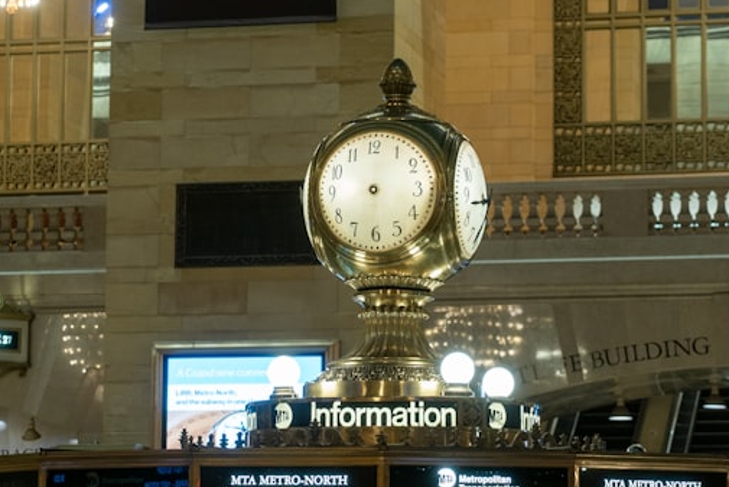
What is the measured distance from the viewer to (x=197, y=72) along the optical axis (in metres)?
16.2

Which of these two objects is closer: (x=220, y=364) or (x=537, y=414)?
(x=537, y=414)

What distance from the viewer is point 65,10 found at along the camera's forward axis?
23466 mm

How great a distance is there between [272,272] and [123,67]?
1856mm

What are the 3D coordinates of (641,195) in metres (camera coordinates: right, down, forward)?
(2.04, -0.35, 16.70)

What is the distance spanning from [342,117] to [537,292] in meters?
1.94

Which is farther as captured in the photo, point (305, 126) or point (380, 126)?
point (305, 126)

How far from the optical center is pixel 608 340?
16429 millimetres

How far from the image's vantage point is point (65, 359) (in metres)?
17.7

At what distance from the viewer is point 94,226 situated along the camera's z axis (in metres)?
17.9

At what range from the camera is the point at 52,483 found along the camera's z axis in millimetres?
7244

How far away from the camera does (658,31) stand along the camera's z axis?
22.3 meters

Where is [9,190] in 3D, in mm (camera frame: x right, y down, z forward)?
(-3566, -537, 22958)

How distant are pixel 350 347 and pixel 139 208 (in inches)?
71.3

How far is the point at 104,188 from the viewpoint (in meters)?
22.7

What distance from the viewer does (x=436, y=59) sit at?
1788 cm

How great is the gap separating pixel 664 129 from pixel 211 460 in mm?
15609

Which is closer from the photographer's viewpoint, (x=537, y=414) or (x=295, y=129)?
(x=537, y=414)

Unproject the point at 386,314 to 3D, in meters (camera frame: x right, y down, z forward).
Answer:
(0.07, 0.22, 7.19)

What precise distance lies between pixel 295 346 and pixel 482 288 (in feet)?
5.17

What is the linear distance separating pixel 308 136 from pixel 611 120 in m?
6.98
